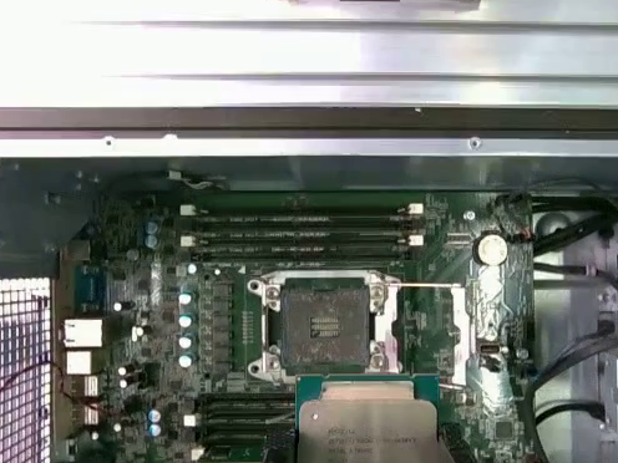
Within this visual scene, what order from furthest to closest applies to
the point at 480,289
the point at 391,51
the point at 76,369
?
the point at 480,289
the point at 76,369
the point at 391,51

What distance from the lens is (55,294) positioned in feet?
1.00

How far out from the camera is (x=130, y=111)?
7.52 inches

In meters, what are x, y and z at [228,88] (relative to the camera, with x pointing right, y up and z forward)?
(-0.030, 0.053, 0.191)

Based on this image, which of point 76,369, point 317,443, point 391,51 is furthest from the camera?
point 76,369

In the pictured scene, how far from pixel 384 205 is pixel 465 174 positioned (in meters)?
0.08

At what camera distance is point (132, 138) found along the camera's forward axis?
0.19 metres

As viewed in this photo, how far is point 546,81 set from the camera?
0.619 feet

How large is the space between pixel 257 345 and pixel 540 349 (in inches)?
7.84

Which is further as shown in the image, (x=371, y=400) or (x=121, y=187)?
(x=121, y=187)

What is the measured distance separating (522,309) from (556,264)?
47 mm

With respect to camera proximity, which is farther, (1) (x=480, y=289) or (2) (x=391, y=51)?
(1) (x=480, y=289)

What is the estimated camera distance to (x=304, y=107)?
0.19 metres

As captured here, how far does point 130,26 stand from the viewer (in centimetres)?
19.2

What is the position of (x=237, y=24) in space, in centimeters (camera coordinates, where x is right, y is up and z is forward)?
(-2.7, 7.8, 19.2)

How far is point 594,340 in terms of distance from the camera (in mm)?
267

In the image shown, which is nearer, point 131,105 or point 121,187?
point 131,105

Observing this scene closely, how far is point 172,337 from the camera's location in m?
0.33

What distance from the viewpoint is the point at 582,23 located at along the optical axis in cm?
18.9

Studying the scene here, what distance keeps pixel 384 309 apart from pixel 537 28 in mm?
191

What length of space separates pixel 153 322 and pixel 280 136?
0.652ft

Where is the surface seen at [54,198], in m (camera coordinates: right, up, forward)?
(-0.128, 0.016, 0.256)

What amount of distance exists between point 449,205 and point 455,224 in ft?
0.04
